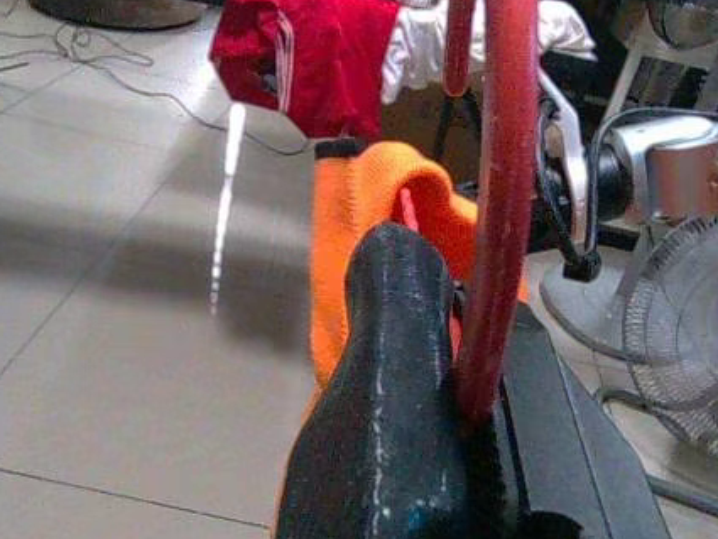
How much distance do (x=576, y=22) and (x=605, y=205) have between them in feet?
2.01

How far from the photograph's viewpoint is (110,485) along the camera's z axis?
3.276 feet

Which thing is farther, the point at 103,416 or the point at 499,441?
the point at 103,416

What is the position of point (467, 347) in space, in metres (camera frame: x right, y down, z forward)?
(0.010, 0.007, 0.066)

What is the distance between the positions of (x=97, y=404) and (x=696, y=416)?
3.319 ft

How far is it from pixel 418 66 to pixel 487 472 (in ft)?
2.85

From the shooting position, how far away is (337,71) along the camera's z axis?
83.8 cm

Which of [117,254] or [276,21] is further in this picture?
[117,254]

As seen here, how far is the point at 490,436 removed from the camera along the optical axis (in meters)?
0.07

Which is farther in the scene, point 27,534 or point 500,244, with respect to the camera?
point 27,534

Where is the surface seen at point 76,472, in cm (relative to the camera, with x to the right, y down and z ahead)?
(-39.8, 28.6, 100.0)

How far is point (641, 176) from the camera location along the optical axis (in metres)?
0.38

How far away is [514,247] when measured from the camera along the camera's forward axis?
2.41 inches

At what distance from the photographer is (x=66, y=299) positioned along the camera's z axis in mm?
1249

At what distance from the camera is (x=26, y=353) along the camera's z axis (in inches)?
44.69

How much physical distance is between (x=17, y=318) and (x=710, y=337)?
117.3 cm

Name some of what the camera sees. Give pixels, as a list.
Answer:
- hook (492, 73)

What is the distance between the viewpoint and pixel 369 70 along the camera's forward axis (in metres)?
0.85
